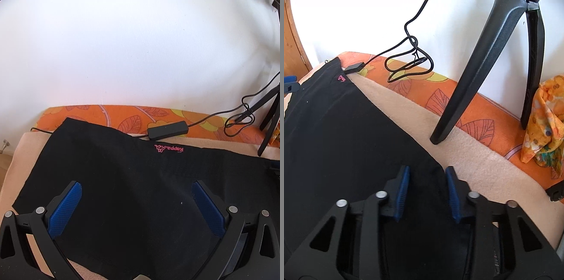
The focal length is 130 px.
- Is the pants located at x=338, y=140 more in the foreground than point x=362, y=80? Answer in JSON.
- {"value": true}
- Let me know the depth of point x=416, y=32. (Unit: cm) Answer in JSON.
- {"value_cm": 15.9}
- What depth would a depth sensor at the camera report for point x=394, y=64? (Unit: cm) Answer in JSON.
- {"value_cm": 22.0}
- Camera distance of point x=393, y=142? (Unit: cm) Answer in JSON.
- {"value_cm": 12.7}
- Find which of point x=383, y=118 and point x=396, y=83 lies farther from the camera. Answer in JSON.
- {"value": "point x=396, y=83"}
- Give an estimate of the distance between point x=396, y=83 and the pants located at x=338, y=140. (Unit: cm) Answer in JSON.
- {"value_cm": 11.7}
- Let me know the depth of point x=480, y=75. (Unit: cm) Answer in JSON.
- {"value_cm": 7.9}
